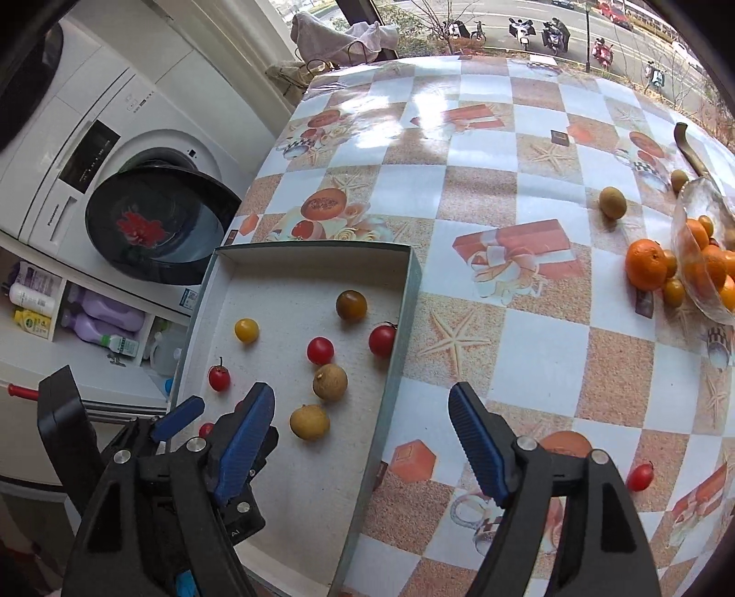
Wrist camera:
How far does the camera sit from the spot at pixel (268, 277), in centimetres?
Looks like 26.5 cm.
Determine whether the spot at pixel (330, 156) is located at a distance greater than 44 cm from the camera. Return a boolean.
false
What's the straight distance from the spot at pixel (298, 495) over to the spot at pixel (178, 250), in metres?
Best guess: 0.829 m.
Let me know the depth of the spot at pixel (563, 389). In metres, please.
0.146 m.
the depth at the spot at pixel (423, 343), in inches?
Estimated at 7.6 in.
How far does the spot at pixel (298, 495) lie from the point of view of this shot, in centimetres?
18.9 cm from the camera.
